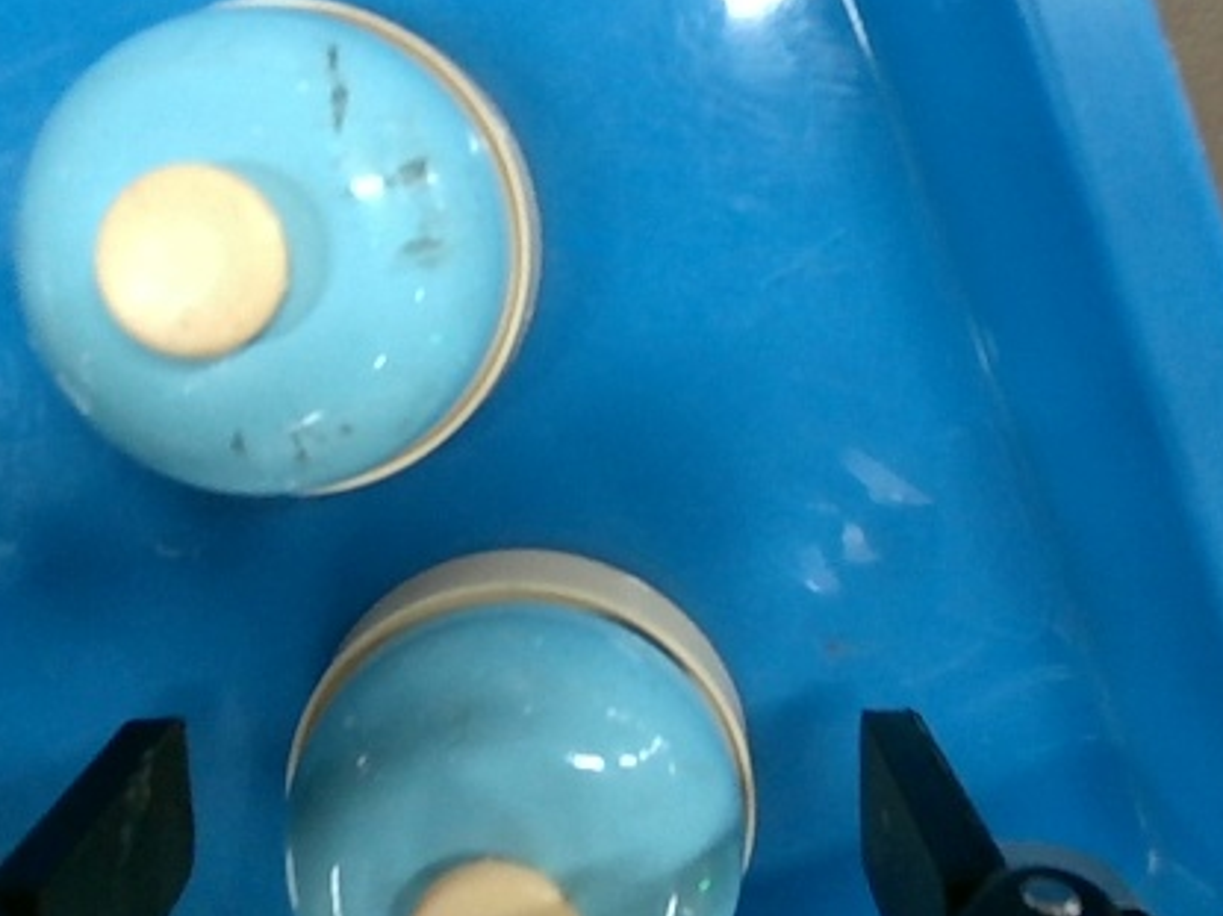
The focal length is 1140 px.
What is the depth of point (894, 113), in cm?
15.5
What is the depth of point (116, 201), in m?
0.122
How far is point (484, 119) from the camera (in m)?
0.148
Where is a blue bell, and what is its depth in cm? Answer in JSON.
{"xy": [520, 793], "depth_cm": 13.2}
